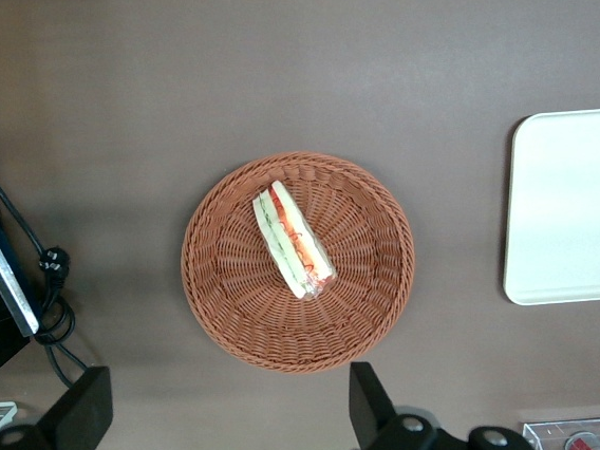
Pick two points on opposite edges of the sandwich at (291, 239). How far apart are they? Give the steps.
Actual size ~ 5.4 cm
Edges: (270, 251), (311, 229)
Apparent size = sqrt((311 - 270)**2 + (251 - 229)**2) = 47 px
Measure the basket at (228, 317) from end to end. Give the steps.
Actual size ~ 29.5 cm
Edges: (181, 262), (414, 262)
Apparent size = 414 - 181 = 233 px
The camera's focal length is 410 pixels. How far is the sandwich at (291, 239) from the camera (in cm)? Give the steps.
Distance from the camera = focal length * actual size / apparent size = 410 * 5.4 / 47 = 47.1 cm
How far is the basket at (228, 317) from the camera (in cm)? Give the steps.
Distance from the camera = focal length * actual size / apparent size = 410 * 29.5 / 233 = 51.9 cm
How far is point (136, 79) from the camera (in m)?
0.51
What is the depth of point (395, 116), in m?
0.52
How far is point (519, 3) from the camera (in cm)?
49.5
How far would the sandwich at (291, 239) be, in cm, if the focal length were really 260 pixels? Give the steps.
Distance from the camera = focal length * actual size / apparent size = 260 * 5.4 / 47 = 29.9 cm
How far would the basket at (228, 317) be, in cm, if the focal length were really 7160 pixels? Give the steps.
Distance from the camera = focal length * actual size / apparent size = 7160 * 29.5 / 233 = 906.5 cm
